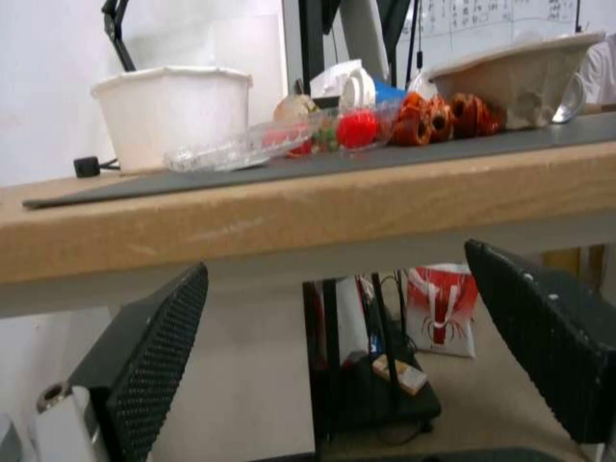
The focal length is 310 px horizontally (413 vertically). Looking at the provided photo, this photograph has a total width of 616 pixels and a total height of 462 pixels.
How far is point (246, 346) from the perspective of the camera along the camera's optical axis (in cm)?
86.4

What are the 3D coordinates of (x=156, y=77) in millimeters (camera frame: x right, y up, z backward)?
(-183, 142, -366)

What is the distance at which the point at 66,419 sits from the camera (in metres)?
0.061

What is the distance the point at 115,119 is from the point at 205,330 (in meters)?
0.548

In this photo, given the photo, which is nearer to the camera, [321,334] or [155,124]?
[155,124]

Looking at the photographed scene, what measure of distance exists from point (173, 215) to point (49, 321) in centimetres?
94.7

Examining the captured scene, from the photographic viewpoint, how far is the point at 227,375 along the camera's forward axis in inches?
34.51

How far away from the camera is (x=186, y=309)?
103 millimetres

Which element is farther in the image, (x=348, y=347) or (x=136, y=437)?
(x=348, y=347)

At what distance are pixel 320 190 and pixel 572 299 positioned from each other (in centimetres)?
9.0

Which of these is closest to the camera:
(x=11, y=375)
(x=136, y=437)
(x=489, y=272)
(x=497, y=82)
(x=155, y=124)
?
(x=136, y=437)

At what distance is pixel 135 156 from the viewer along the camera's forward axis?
403 mm

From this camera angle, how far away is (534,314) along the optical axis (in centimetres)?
8.2

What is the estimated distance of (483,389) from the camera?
1177 millimetres

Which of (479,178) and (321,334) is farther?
(321,334)

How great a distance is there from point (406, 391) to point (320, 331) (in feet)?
1.103

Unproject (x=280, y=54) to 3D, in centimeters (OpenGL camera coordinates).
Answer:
(-6.9, 30.8, -70.1)

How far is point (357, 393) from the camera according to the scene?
43.07 inches

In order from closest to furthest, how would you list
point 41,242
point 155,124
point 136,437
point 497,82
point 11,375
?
point 136,437 < point 41,242 < point 497,82 < point 155,124 < point 11,375

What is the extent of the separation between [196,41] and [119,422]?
2.573 ft

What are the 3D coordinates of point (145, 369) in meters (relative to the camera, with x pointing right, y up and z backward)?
(-0.042, -0.026, -0.079)

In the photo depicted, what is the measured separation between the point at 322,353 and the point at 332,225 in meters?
1.109

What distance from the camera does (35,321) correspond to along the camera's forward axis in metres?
0.812
